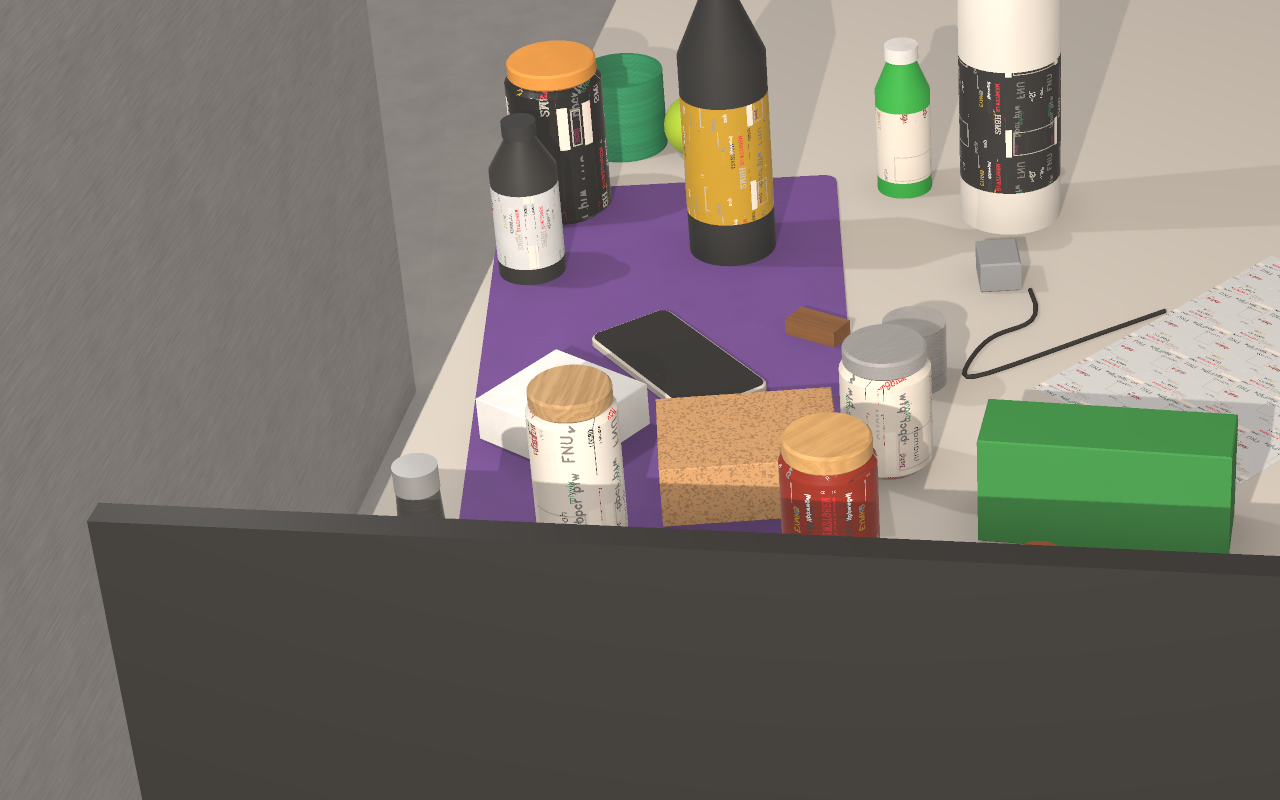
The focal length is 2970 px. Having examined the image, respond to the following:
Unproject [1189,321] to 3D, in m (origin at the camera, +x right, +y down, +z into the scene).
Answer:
(0.453, -0.065, 2.447)

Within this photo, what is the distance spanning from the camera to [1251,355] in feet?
7.851

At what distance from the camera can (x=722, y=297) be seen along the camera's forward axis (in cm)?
253.4

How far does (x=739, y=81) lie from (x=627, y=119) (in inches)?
10.82

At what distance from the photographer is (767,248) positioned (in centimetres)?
258.8

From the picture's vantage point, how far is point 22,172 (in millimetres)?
2448

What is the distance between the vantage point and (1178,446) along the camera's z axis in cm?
212.2

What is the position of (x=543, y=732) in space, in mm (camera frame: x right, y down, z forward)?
(-57, 197, 1757)

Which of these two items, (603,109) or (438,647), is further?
(603,109)

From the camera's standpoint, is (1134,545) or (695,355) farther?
(695,355)

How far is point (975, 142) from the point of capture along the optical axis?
256.8 centimetres

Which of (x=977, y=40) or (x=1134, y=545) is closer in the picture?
(x=1134, y=545)

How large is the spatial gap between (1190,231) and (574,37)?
2.088m

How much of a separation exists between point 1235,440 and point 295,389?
1.318m

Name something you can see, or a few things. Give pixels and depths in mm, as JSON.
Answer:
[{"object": "jar", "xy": [575, 447], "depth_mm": 2144}, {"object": "phone", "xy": [675, 358], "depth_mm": 2434}]

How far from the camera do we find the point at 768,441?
223.3cm

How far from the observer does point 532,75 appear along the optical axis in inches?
102.25

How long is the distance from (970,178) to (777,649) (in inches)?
38.67
